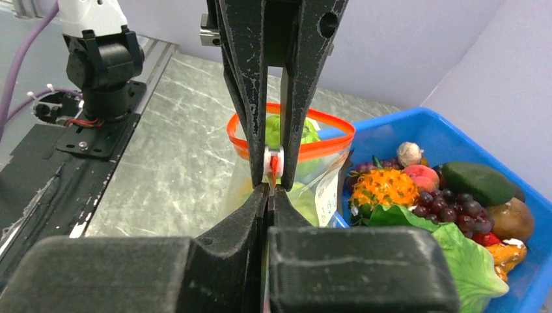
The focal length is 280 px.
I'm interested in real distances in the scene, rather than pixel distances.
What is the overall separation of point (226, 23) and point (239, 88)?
2.7cm

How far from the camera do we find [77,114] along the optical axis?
17.67 inches

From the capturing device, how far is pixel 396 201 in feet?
1.283

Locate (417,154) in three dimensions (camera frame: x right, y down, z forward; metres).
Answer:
(0.257, -0.002, 0.530)

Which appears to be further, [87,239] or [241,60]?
[241,60]

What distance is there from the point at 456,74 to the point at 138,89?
77.5 centimetres

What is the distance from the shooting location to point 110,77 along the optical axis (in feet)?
1.248

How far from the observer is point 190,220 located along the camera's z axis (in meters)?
0.387

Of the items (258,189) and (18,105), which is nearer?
(258,189)

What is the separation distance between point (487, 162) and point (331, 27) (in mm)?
519

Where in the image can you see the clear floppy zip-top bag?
(310,189)

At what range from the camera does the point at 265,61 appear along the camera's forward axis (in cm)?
12.0

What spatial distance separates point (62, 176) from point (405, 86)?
80.5 centimetres

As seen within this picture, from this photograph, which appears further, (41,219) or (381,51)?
(381,51)

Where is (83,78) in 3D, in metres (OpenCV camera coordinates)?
(-0.259, -0.100, 0.367)

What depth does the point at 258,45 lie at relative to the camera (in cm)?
11.4

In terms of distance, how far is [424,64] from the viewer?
0.753 meters

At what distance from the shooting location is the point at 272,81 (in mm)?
703
